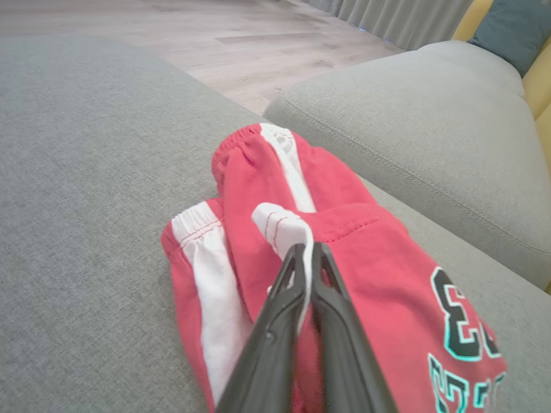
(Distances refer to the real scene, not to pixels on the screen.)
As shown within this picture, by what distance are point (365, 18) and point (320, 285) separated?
3868mm

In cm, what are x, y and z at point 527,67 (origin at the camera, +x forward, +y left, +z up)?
(179.8, -173.0, 96.5)

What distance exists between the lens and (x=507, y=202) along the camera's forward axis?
39.1cm

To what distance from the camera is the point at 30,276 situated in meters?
0.149

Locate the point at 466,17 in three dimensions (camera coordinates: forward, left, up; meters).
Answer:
(2.043, -1.426, 1.426)

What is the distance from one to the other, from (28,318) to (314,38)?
2598 mm

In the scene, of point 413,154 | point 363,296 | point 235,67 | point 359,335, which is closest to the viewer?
point 359,335

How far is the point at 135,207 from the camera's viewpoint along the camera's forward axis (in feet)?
0.635

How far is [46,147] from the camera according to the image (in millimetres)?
220

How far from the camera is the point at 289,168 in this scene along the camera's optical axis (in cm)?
16.0

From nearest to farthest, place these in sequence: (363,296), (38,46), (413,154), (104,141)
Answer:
1. (363,296)
2. (104,141)
3. (38,46)
4. (413,154)

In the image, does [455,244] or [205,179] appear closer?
[205,179]

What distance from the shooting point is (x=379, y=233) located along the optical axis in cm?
10.9

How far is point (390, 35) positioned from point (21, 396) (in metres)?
3.816

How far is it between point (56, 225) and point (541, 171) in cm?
76.2

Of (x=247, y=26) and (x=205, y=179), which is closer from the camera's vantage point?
(x=205, y=179)

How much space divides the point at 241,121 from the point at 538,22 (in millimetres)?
2533

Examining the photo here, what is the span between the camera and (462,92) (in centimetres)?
70.3

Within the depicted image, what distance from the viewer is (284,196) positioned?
0.144 m

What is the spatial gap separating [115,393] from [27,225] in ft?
0.367

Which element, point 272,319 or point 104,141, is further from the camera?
point 104,141

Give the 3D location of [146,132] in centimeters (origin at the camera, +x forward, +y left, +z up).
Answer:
(26.0, 11.0, 6.3)

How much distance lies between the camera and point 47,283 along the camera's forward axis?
14.8 centimetres
